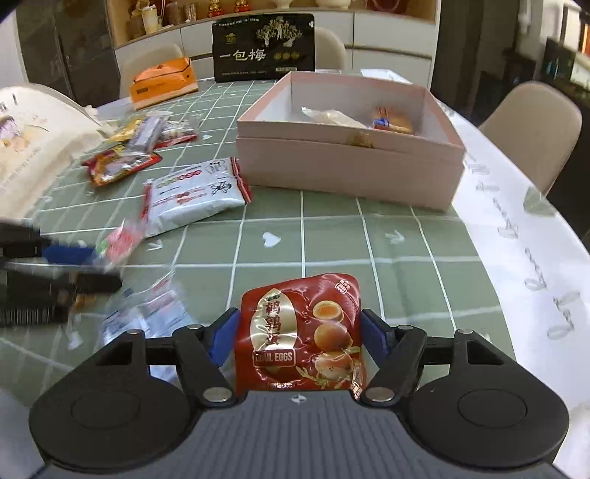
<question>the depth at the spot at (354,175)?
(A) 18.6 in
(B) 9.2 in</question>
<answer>B</answer>
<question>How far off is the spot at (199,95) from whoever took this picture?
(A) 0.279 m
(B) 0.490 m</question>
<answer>B</answer>
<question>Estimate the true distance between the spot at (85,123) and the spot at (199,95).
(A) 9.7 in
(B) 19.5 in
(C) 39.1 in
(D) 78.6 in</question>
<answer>A</answer>
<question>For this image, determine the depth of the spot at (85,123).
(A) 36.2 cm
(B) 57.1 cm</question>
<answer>A</answer>
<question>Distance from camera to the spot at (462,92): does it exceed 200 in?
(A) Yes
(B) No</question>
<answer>B</answer>
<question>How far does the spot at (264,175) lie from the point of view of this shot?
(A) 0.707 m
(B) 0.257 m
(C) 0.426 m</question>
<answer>B</answer>
